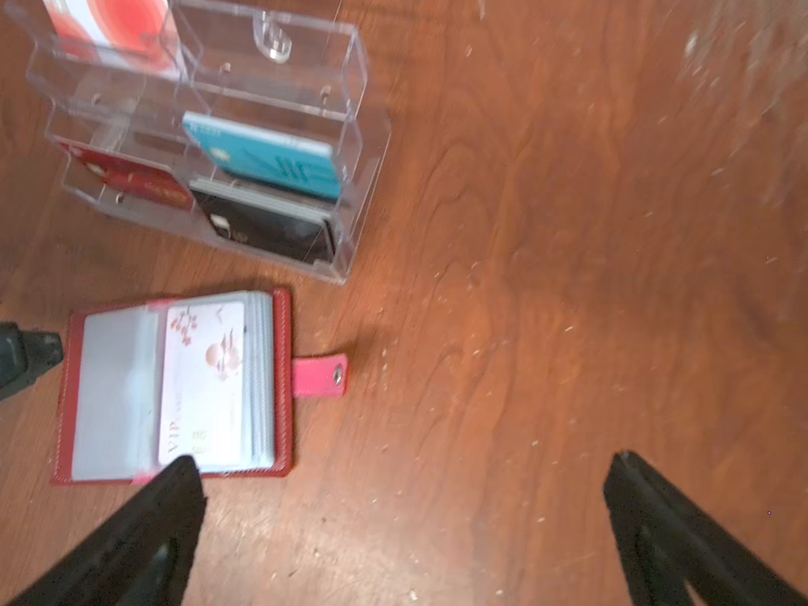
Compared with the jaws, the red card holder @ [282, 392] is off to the left.
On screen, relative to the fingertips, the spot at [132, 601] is lower.
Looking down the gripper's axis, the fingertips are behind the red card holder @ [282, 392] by 4.9 in.
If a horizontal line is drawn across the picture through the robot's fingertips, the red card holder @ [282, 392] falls above it.
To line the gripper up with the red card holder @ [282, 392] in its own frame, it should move 2.8 in to the left and 4.0 in down.
